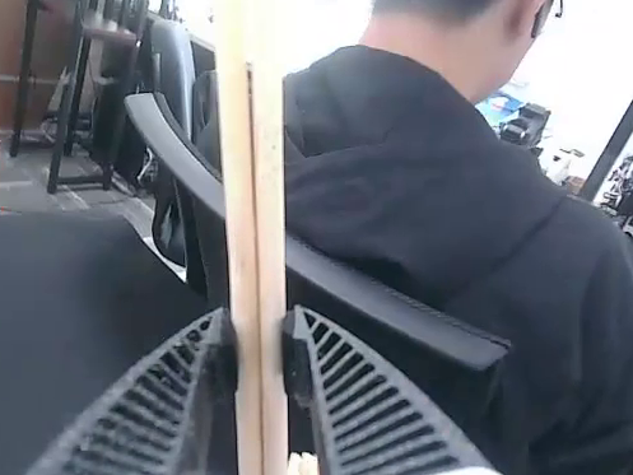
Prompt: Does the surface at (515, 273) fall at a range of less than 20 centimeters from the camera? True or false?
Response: false

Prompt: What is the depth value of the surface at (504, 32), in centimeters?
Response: About 38.6 centimeters from the camera.

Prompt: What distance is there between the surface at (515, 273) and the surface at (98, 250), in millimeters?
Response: About 389 millimeters apart.

